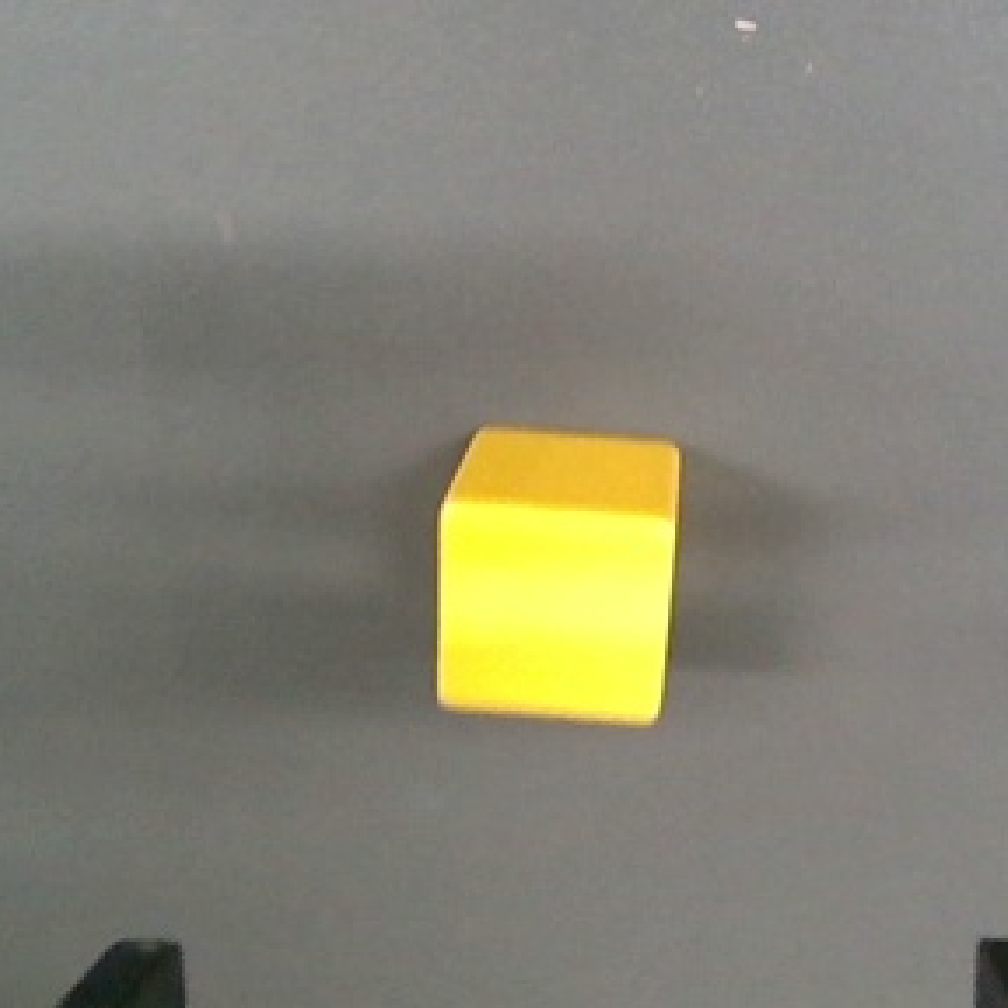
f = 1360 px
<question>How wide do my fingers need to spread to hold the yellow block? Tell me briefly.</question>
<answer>The yellow block is approximately 4.7 centimeters in width.</answer>
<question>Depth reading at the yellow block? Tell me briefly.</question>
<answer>The camera sees the yellow block at a depth of 27.1 centimeters.</answer>
